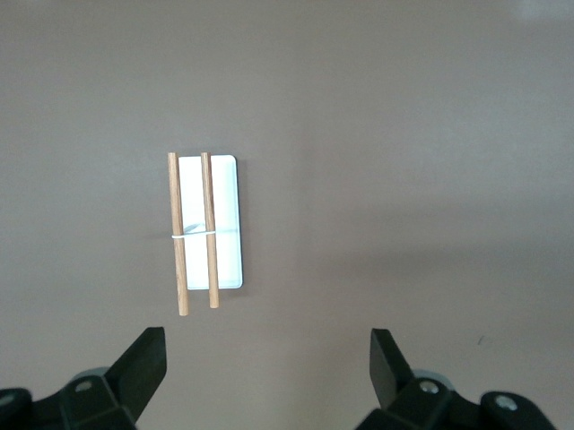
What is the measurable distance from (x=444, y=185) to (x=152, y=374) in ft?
1.992

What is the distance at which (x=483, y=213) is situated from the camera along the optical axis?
0.634m

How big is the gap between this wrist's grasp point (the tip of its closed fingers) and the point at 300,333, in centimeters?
51.4

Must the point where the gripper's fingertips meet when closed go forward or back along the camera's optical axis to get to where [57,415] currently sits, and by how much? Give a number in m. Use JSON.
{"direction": "back", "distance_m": 0.065}

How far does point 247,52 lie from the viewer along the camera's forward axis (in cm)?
60.6

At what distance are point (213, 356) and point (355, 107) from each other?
1.741 ft

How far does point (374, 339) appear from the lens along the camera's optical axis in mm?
150

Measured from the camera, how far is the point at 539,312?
651mm

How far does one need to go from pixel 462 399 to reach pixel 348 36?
62.6cm

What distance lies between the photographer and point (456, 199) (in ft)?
2.071

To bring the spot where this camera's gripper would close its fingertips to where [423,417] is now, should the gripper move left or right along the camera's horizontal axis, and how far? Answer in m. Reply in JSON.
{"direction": "right", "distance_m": 0.046}

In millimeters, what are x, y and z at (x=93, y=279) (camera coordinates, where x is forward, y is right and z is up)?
(642, -365, -112)

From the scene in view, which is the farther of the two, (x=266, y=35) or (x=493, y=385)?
(x=493, y=385)

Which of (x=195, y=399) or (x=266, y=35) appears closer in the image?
(x=266, y=35)

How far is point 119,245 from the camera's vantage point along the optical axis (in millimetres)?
637

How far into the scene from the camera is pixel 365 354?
0.658m

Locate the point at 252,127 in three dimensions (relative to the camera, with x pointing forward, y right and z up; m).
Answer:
(0.618, -0.066, 0.162)

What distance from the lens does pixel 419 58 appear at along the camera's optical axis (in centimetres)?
60.8

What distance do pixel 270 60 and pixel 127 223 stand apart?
1.278 feet

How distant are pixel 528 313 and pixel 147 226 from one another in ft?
2.399

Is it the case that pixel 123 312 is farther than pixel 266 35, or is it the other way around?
pixel 123 312

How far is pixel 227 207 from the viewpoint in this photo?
623 mm

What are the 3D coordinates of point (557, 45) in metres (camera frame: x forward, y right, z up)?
(0.607, 0.470, 0.305)

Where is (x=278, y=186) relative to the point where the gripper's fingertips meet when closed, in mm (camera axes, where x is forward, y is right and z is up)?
(464, -10, 120)

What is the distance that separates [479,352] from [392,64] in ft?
1.842
